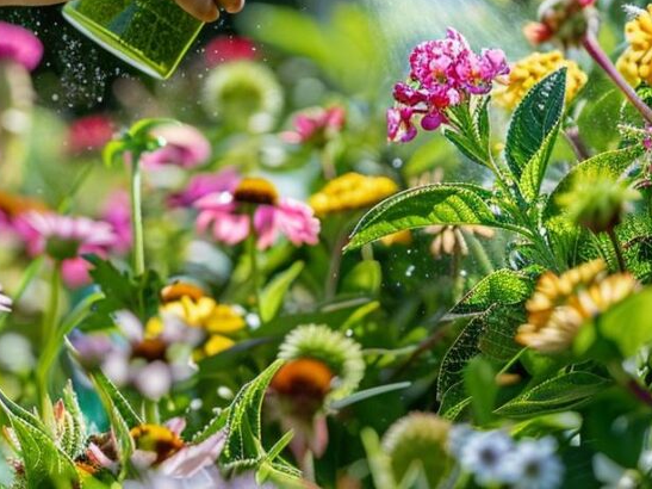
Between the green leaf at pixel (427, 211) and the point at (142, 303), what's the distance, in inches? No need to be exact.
10
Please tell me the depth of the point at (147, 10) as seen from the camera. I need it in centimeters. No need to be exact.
107
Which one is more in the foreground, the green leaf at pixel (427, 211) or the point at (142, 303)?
green leaf at pixel (427, 211)
